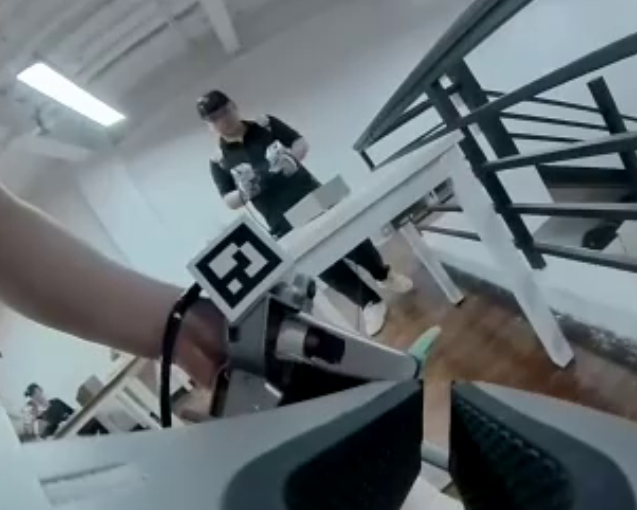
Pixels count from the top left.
### The spot at <566, 9> and the spot at <532, 439>: which one is nearer to the camera?
spot at <532, 439>

### need distance the spot at <257, 73> to the spot at <532, 439>
I need it in m. Leave out the unit.
3.7

### Compute the depth of the spot at <367, 293> in camera coordinates. I need it in m. Leave out the unit.
2.1

### Give the depth of the spot at <257, 73> relative to the camera. I need it in m. Leave out the unit.
3.2

